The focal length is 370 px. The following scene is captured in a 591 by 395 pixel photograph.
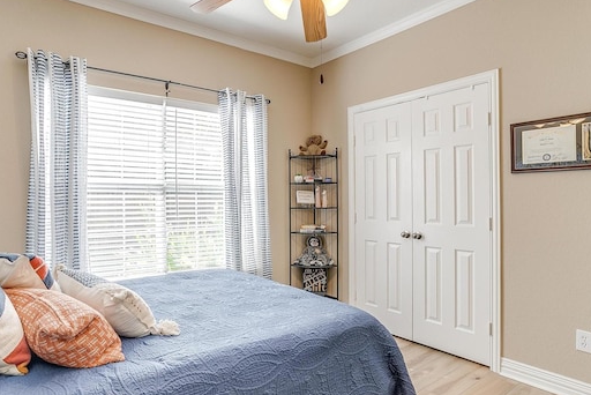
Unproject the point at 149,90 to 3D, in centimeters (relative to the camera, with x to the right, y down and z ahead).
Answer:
(-122, -88, 307)

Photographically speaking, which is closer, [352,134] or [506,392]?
[506,392]

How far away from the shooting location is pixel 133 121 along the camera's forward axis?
299 centimetres

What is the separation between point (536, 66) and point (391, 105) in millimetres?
1123

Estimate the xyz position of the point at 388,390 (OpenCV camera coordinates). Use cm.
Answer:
(43, 91, 175)

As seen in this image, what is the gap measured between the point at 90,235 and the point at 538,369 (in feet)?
10.9

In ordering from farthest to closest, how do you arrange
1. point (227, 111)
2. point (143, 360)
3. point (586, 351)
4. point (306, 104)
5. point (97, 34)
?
point (306, 104), point (227, 111), point (97, 34), point (586, 351), point (143, 360)

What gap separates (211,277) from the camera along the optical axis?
2.65 metres

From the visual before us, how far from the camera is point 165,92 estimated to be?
10.3 feet

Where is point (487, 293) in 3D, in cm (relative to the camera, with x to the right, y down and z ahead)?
(143, 72, 286)

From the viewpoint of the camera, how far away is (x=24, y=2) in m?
2.52

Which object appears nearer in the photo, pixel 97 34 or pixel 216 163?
pixel 97 34

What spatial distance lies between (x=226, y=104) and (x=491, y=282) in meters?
2.61

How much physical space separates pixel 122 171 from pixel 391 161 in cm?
233

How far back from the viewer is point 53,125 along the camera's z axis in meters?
2.50

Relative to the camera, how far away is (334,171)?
4024 millimetres

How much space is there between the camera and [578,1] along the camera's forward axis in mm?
2470

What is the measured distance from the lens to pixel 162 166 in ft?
10.3

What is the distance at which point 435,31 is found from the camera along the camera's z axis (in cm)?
320

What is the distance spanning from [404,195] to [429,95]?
86 cm

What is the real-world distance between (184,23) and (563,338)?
146 inches

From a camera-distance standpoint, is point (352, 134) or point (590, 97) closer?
point (590, 97)

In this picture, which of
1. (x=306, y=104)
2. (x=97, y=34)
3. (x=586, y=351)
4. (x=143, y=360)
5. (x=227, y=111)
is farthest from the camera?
(x=306, y=104)
